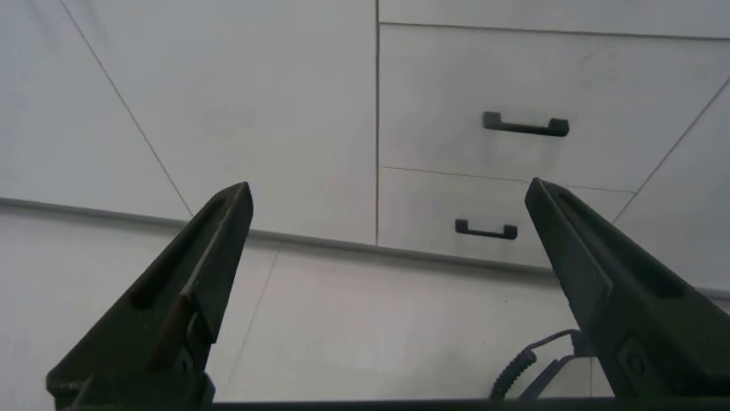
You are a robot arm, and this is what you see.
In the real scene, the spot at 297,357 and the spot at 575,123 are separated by 24in, point to point.
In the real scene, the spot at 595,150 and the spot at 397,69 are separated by 11in, point to point.
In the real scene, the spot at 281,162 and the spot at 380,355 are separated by 16in, point to point.
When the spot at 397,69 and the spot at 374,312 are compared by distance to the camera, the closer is the spot at 397,69.
